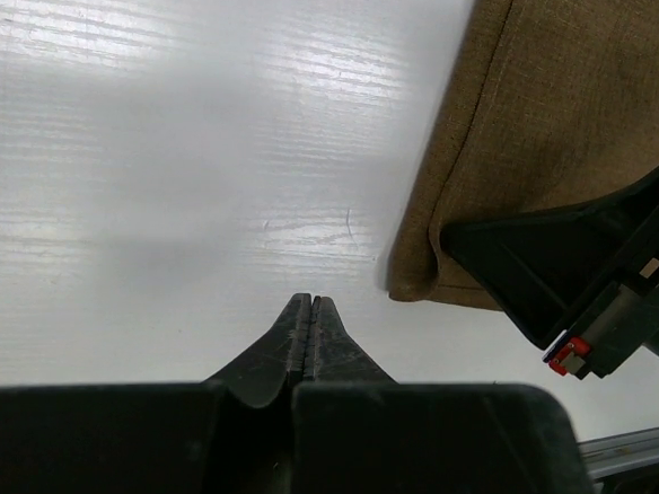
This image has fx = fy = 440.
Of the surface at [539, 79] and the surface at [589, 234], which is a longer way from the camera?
the surface at [539, 79]
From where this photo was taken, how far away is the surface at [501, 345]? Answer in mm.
301 millimeters
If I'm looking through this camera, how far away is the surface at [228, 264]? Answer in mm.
212 millimeters
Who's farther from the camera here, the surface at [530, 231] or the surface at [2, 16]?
the surface at [530, 231]
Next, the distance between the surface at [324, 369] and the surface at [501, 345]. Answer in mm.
252 millimeters
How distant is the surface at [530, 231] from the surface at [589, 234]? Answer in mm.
25 millimeters
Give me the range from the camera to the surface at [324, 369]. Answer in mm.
84 millimeters
